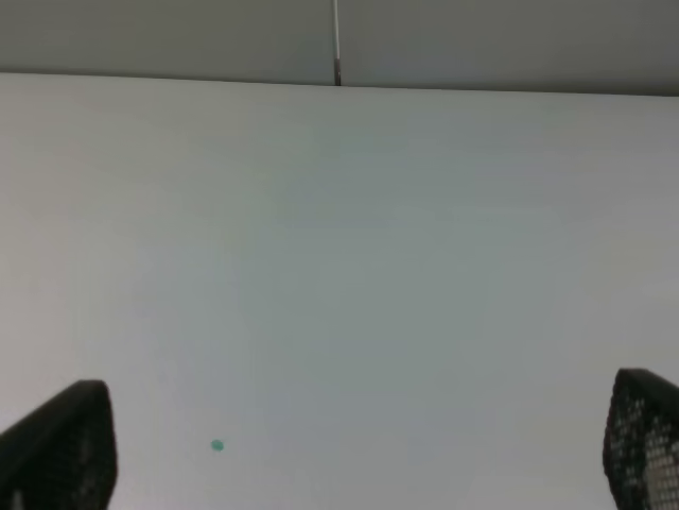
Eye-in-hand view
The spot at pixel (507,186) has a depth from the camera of 0.559 m.
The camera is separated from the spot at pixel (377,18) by 0.624 m.
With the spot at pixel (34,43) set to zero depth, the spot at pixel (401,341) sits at -0.237 m.
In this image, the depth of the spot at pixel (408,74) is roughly 0.666 m.
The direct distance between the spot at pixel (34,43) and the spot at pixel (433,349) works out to 0.541 m.
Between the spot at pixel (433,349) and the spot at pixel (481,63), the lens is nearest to the spot at pixel (433,349).
